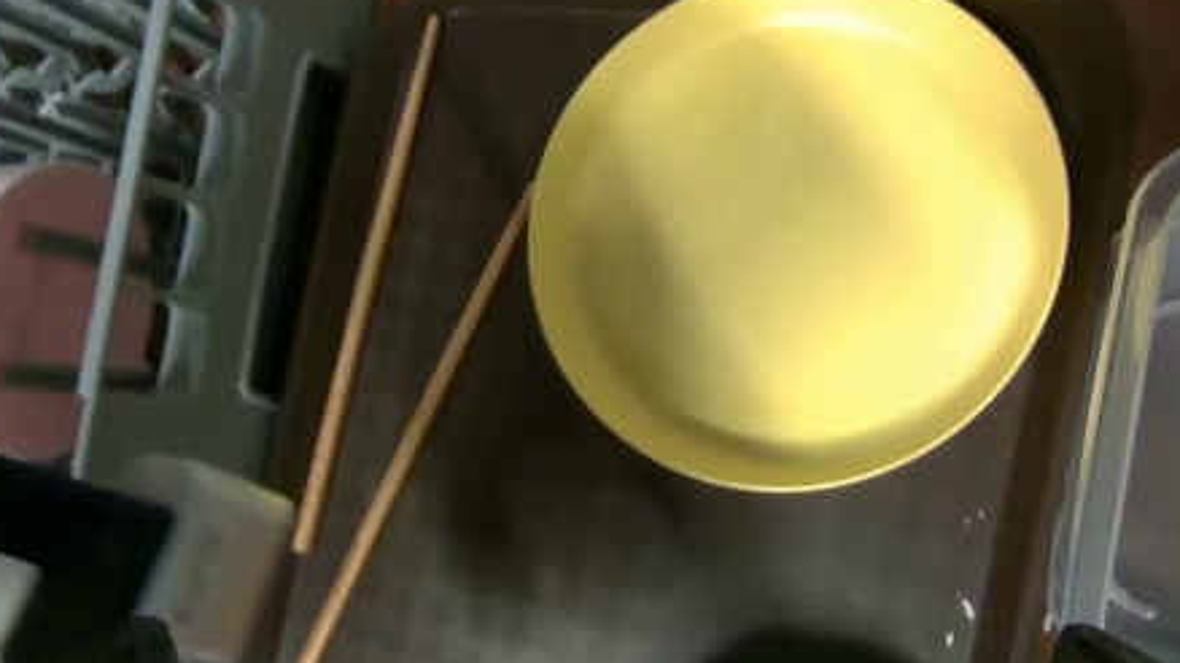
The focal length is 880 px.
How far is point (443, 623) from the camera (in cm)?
35.8
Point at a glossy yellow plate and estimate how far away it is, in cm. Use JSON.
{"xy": [804, 203], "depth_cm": 32.2}
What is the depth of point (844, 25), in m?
0.320
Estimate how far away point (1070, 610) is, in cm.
19.9
